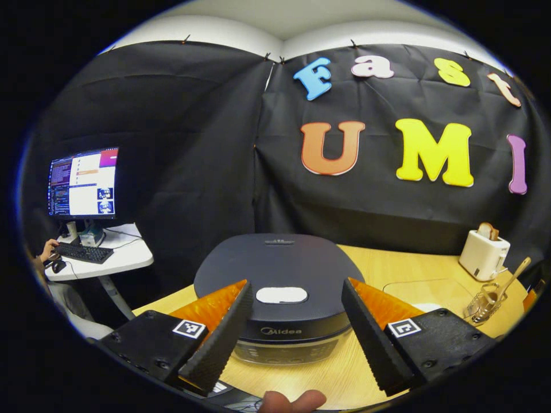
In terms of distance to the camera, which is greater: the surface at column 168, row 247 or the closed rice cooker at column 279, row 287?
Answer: the surface at column 168, row 247
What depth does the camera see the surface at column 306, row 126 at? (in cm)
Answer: 80.6 centimetres
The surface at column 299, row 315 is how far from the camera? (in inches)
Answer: 4.9 inches
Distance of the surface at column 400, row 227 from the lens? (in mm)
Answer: 588 millimetres
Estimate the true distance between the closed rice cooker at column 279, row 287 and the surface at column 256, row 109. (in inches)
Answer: 41.0 inches
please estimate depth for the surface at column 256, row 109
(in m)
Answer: 0.908 metres
